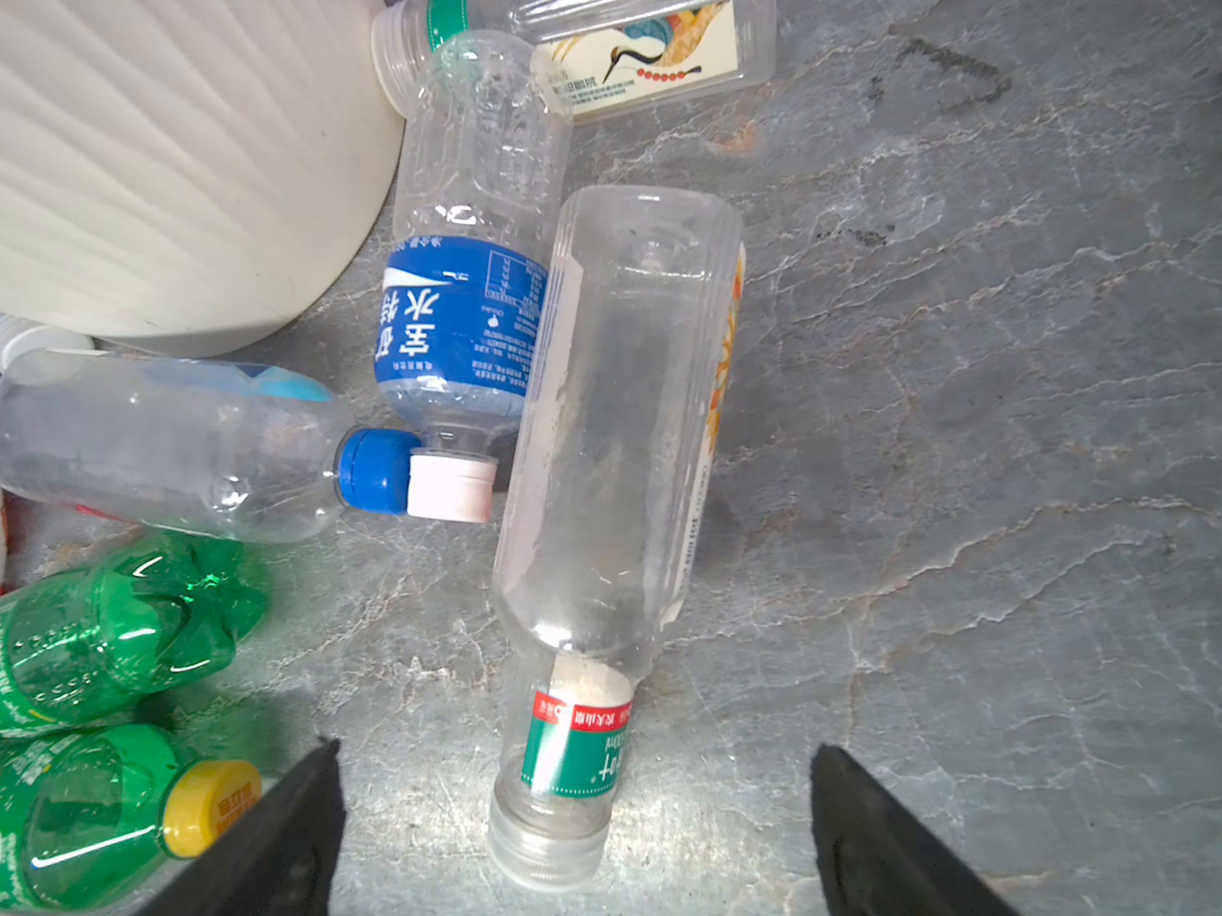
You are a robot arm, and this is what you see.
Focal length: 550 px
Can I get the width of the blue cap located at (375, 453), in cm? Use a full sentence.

The blue cap located at (375, 453) has a width of 2.6 cm.

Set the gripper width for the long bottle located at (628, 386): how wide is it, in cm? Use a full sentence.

The long bottle located at (628, 386) is approximately 5.9 cm in width.

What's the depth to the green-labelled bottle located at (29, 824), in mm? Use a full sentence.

From the viewpoint of this photo, the green-labelled bottle located at (29, 824) is 197 mm away.

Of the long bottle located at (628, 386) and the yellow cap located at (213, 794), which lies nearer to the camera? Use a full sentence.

Of the long bottle located at (628, 386) and the yellow cap located at (213, 794), the camera is closer to the long bottle.

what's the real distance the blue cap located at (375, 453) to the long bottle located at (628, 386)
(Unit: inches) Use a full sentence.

The long bottle located at (628, 386) lies at a distance from the blue cap located at (375, 453) of about 3.8 in.

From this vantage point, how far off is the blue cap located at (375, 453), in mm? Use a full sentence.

The blue cap located at (375, 453) has a depth from the camera of 198 mm.

